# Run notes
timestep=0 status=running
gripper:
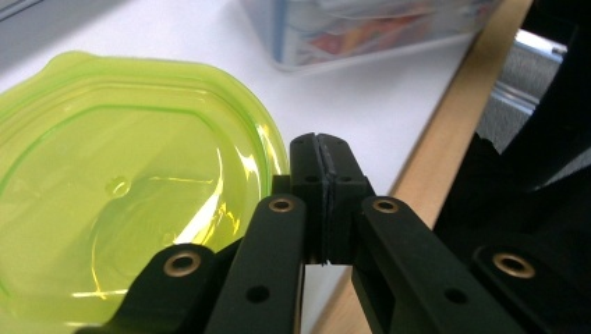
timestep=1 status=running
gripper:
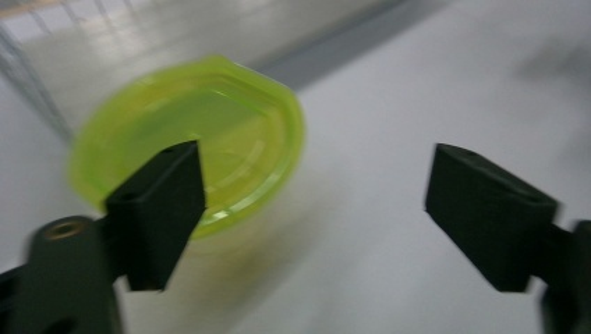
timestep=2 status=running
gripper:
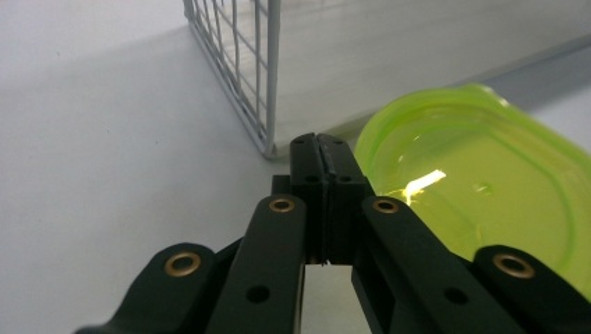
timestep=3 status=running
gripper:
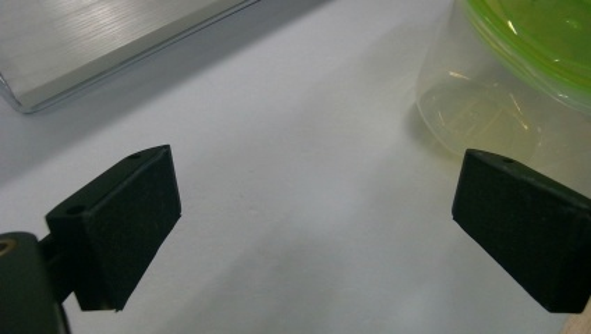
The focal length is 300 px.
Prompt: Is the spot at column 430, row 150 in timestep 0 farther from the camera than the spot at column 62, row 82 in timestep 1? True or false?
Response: false

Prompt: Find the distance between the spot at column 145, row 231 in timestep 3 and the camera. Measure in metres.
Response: 0.08 m

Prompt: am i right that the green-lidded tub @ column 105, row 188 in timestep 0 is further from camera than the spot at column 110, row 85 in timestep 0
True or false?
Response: false

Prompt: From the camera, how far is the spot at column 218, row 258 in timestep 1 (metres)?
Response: 0.17 m

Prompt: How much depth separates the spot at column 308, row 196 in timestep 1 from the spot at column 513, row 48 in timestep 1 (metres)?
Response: 0.11 m

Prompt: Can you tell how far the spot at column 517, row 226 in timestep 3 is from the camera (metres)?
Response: 0.07 m

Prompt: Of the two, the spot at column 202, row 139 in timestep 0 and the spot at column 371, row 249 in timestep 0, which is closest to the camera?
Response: the spot at column 371, row 249 in timestep 0

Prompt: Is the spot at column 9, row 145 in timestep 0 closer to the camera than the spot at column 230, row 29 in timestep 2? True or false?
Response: true

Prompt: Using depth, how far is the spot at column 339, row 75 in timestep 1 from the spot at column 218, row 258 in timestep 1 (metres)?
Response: 0.18 m

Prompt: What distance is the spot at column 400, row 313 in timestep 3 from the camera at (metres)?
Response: 0.12 m

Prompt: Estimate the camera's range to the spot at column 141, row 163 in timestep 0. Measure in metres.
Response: 0.16 m

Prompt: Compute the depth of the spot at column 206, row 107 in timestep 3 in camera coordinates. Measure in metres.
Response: 0.19 m

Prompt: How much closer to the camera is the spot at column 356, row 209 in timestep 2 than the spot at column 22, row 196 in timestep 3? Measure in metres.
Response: 0.07 m

